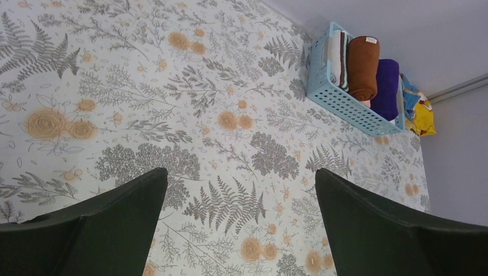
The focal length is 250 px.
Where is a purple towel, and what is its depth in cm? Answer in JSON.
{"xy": [383, 102], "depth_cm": 61.9}
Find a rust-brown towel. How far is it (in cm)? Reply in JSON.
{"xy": [363, 52], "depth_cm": 58.3}
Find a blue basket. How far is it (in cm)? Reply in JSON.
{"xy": [326, 94], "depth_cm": 59.0}
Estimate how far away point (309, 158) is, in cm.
56.5
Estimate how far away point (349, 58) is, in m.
0.607
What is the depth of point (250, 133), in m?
0.502
